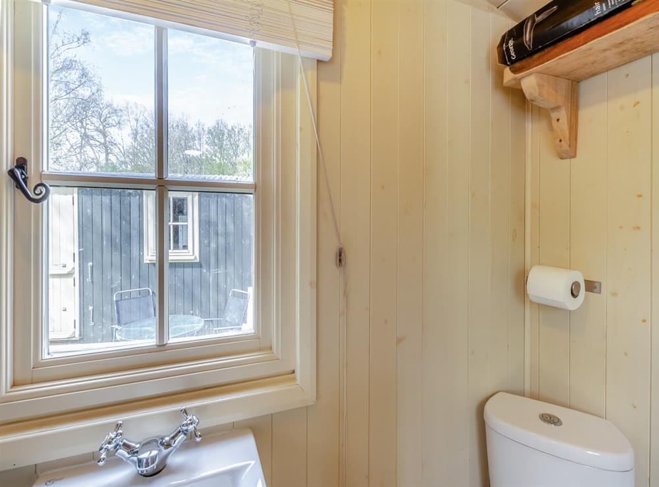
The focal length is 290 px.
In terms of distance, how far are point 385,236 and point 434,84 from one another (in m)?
0.50

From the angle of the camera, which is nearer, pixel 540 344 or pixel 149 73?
pixel 149 73

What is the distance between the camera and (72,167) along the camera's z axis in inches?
25.3

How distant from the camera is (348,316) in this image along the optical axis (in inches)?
31.8

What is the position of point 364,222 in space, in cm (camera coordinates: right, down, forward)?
(10, -6, 82)

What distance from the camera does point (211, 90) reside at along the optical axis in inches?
29.6

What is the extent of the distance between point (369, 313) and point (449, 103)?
2.30 feet

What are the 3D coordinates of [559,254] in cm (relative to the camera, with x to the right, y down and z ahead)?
(76, 4, 96)

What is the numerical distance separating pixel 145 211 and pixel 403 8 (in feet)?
2.98

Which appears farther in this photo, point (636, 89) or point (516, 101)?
point (516, 101)

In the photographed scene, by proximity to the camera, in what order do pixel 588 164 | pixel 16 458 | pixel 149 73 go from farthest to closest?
pixel 588 164 > pixel 149 73 > pixel 16 458

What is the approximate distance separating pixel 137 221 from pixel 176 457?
533mm

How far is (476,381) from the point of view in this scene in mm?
972

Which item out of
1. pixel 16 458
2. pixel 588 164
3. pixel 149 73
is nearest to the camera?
pixel 16 458

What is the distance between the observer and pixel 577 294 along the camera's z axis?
2.83 feet

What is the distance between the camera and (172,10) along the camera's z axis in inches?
24.1

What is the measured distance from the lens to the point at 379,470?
33.1 inches

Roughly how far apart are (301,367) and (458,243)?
0.62m

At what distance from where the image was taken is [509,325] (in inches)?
40.5

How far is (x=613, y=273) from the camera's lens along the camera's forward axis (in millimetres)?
834

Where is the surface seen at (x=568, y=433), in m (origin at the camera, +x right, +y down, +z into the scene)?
(0.64, 0.51, 0.78)

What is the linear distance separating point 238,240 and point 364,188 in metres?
0.38

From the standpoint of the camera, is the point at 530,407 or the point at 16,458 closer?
the point at 16,458
